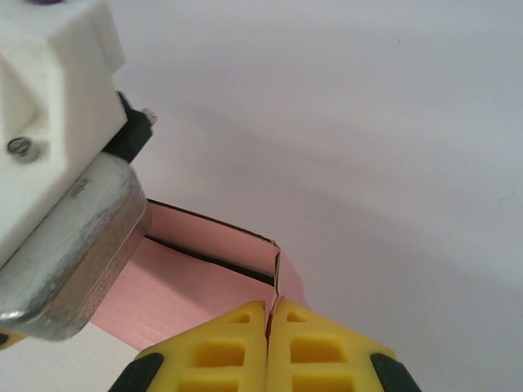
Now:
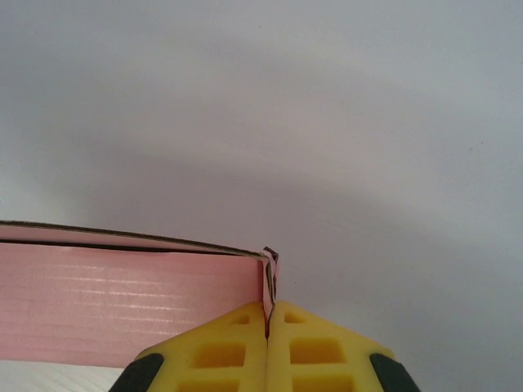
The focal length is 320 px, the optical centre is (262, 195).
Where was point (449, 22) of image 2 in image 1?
[478, 77]
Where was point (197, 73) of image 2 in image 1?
[233, 136]
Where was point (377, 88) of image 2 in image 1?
[396, 142]
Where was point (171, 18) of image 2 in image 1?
[220, 94]
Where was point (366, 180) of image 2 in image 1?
[377, 229]
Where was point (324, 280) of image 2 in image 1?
hidden
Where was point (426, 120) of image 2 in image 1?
[448, 171]
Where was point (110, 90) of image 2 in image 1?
[165, 151]
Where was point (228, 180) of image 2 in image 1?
[245, 225]
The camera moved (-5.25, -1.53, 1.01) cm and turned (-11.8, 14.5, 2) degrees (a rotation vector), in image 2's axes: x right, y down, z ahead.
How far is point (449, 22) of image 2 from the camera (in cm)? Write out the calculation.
Same point in image 1: (478, 77)
Lens distortion: small
With the camera's turn undone = (478, 77) rotated by (11.8, -14.5, -2) degrees = (385, 10)
Disparity in x = 385 - 449 = -64 px
Pixels from centre = 385 - 262 = 123 px
Depth = (focal length * move right - pixels from centre * move ahead) / disparity = (320 * (-5.25) - 123 * 1.01) / (-64) = (-1680 - 124.23) / (-64) = -1804.23 / (-64) = 28.2 cm
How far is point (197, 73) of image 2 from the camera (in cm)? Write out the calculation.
Same point in image 1: (233, 136)
Lens distortion: small
With the camera's turn undone = (233, 136) rotated by (11.8, -14.5, -2) degrees = (139, 60)
Disparity in x = 139 - 197 = -58 px
Pixels from centre = 139 - 262 = -123 px
Depth = (focal length * move right - pixels from centre * move ahead) / disparity = (320 * (-5.25) - (-123) * 1.01) / (-58) = (-1680 - (-124.23)) / (-58) = -1555.77 / (-58) = 26.8 cm
